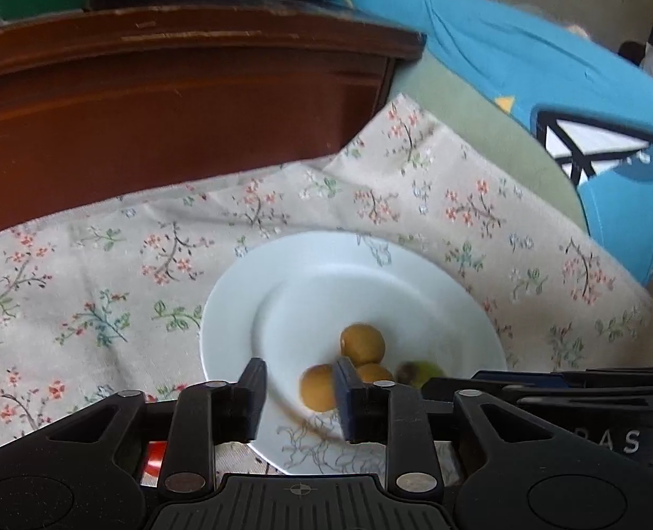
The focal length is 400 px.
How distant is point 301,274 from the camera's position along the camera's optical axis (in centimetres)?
28.6

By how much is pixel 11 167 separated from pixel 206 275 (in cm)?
17.1

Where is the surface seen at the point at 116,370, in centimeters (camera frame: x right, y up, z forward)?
(-12.2, -6.2, 20.1)

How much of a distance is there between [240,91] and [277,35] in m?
0.057

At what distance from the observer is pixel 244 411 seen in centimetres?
10.5

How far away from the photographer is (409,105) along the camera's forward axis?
0.339m

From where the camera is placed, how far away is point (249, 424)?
0.104 m

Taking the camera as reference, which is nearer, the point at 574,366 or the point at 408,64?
the point at 574,366

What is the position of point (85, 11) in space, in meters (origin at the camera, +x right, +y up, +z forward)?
(-0.145, 0.158, 0.172)

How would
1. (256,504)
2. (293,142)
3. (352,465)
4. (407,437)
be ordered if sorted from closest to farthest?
(256,504)
(407,437)
(352,465)
(293,142)

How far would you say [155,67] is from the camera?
23.6 centimetres

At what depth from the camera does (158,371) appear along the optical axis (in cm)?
20.9

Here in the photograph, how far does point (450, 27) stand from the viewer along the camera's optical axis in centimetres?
32.0

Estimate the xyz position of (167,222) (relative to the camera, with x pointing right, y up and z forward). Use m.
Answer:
(-0.123, 0.034, 0.289)

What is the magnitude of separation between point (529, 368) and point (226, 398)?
0.252m

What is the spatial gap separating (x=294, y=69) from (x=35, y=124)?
0.698 ft

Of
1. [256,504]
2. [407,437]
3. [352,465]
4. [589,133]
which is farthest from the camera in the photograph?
[589,133]

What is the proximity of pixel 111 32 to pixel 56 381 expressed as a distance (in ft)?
0.706

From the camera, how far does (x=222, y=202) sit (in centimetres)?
33.6

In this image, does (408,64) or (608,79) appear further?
(408,64)

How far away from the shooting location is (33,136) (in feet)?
0.685

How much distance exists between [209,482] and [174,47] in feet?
0.851
